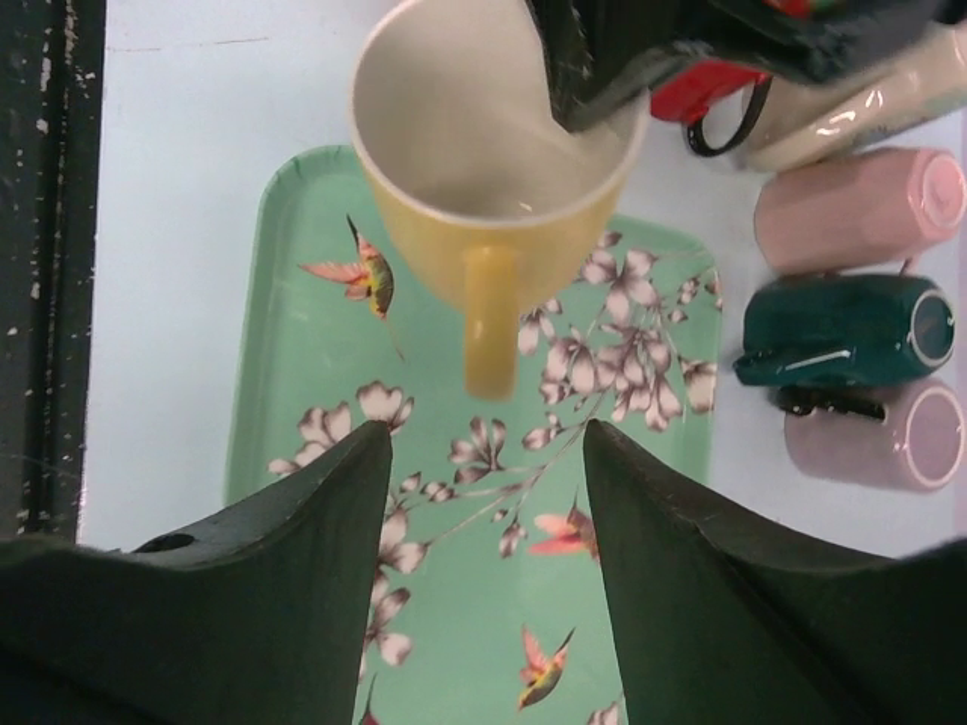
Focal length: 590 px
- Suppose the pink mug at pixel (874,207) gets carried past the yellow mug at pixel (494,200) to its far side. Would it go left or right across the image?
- Left.
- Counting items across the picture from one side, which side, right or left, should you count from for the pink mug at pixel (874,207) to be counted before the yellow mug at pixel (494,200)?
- Right.
